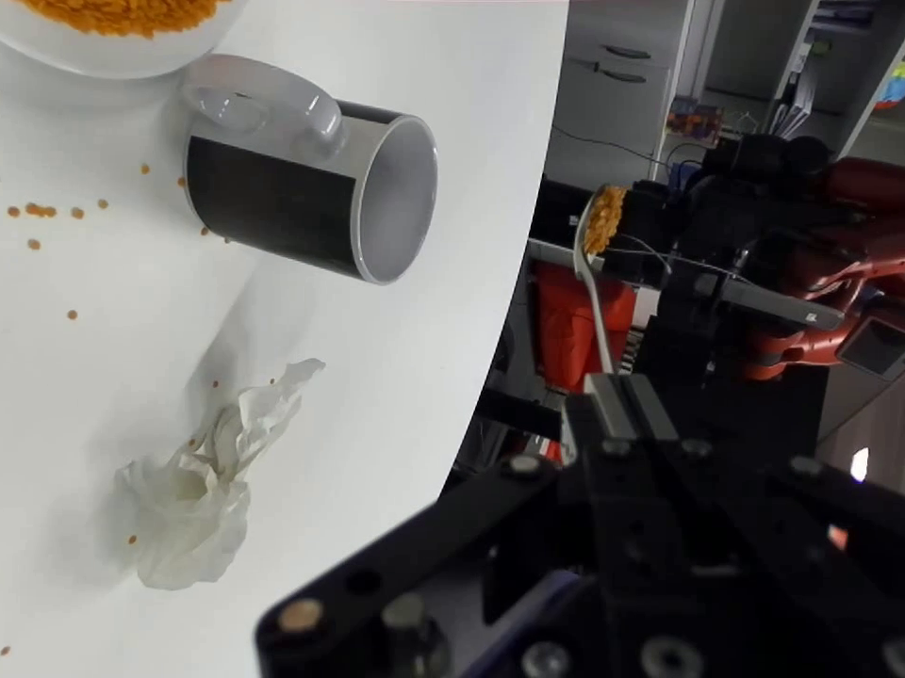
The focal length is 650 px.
Give me the range from the camera to the tissue.
[A] 14 in [B] 9 in [C] 24 in
A
Okay, and how long is the black-and-grey mug?
[A] 5 in [B] 8 in [C] 12 in
A
Seen from the camera, which is farther off, the black-and-grey mug or the white plate?
[A] the white plate [B] the black-and-grey mug
B
